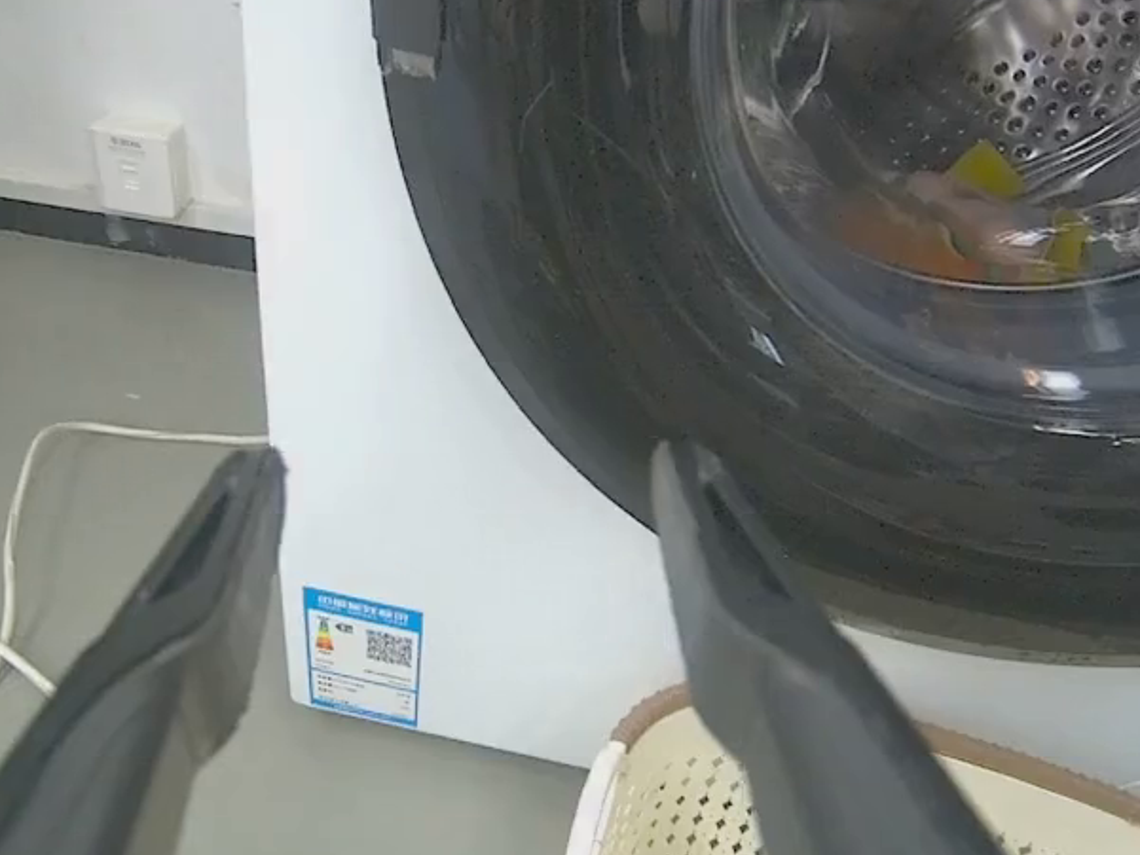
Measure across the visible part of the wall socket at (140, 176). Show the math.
Actual span ≈ 10.8 cm
Endpoints: (137, 118), (143, 217)
Span in pixels = √((143 − 137)² + (217 − 118)²) = 99 px
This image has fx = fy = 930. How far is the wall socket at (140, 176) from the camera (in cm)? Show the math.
Distance = focal length × actual span ÷ span in pixels = 930 × 10.8 ÷ 99 = 101.5 cm
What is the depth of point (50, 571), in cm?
69.9
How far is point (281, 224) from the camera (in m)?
0.376
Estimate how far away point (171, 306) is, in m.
1.002
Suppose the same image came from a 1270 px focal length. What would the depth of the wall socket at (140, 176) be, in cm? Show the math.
Distance = focal length × actual span ÷ span in pixels = 1270 × 10.8 ÷ 99 = 138.5 cm
